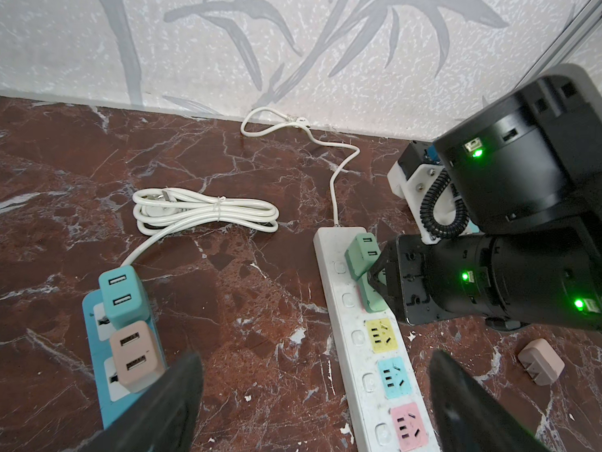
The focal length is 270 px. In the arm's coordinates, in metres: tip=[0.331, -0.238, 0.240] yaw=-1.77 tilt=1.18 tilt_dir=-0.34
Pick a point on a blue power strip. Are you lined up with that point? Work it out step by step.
Blue power strip: pixel (97, 345)
Where the gripper would land if lowered straight down: (238, 426)
Offset right in the image ≈ -0.134 m
Offset up in the image ≈ 0.051 m
Image right, in the arm's axes = (cos(yaw), sin(yaw)) = (cos(-1.77), sin(-1.77)) = (-0.198, -0.980)
Image up, in the arm's axes = (-sin(yaw), cos(yaw)) = (0.980, -0.198)
Move = offset right × image right + offset up × image up = -0.134 × (-0.198, -0.980) + 0.051 × (0.980, -0.198) = (0.077, 0.121) m
Goal = tip + move = (0.331, -0.238) + (0.077, 0.121) = (0.408, -0.117) m
Length of the move = √(0.077² + 0.121²) = 0.143 m
Lined up (within 0.02 m)? 0.143 ≥ 0.02, so no
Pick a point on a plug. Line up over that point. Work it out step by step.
Plug: pixel (125, 300)
Where the gripper would land if lowered straight down: (238, 426)
Offset right in the image ≈ -0.114 m
Offset up in the image ≈ 0.074 m
Image right, in the arm's axes = (cos(yaw), sin(yaw)) = (cos(-1.77), sin(-1.77)) = (-0.198, -0.980)
Image up, in the arm's axes = (-sin(yaw), cos(yaw)) = (0.980, -0.198)
Move = offset right × image right + offset up × image up = -0.114 × (-0.198, -0.980) + 0.074 × (0.980, -0.198) = (0.095, 0.097) m
Goal = tip + move = (0.331, -0.238) + (0.095, 0.097) = (0.426, -0.141) m
Length of the move = √(0.095² + 0.097²) = 0.136 m
Lined up already (within 0.02 m)? 0.136 ≥ 0.02, so no
